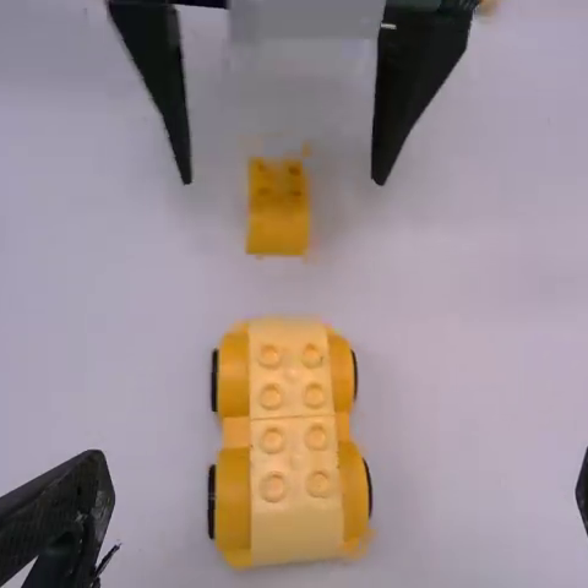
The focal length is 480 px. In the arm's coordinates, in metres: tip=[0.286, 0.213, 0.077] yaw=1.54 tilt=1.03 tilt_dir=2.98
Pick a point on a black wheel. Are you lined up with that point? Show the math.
Black wheel: pixel (212, 471)
Going straight down, the gripper lands at: (295, 526)
Error right in the image ≈ -0.030 m
Error up in the image ≈ 0.019 m
Image right, in the arm's axes = (cos(yaw), sin(yaw)) = (cos(1.54), sin(1.54)) = (0.031, 1.000)
Image up, in the arm's axes = (-sin(yaw), cos(yaw)) = (-1.000, 0.031)
Move = error right * image right + error up * image up = -0.030 * (0.031, 1.000) + 0.019 * (-1.000, 0.031) = (-0.020, -0.029) m
Goal = tip + move = (0.286, 0.213) + (-0.020, -0.029) = (0.266, 0.184) m
Length of the move = sqrt((-0.020)^2 + (-0.029)^2) = 0.035 m
Lined up (within 0.02 m)? 0.035 >= 0.02, so no
